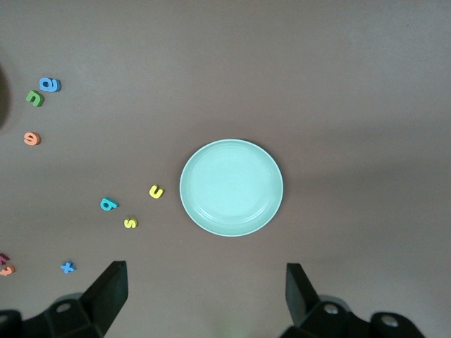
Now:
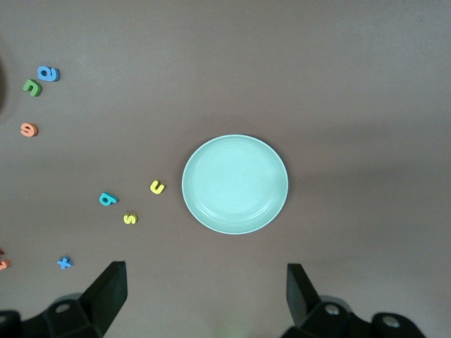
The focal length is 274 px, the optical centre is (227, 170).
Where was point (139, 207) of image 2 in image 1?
[139, 211]
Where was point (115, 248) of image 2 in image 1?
[116, 252]
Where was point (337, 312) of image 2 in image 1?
on the gripper
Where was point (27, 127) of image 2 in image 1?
[30, 136]
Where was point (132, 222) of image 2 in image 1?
[133, 226]
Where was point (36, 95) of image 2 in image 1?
[38, 105]
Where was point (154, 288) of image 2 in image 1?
[155, 291]
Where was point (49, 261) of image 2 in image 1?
[53, 266]
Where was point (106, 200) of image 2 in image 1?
[106, 205]
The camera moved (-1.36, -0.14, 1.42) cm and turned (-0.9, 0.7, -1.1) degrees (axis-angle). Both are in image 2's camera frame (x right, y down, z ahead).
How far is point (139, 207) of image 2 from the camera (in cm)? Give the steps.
In image 1: (139, 211)
Lens distortion: small
Without the rotation = (139, 211) rotated by (0.9, -0.7, 1.1) degrees = (135, 205)
Disparity in x = 135 − 139 = -4 px, too small to triangulate
Depth ≈ 55.5 cm
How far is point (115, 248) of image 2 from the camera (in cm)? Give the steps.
In image 1: (116, 252)
Lens distortion: small
Without the rotation = (116, 252) rotated by (0.9, -0.7, 1.1) degrees = (111, 246)
Disparity in x = 111 − 115 = -4 px, too small to triangulate
Depth ≈ 58.6 cm
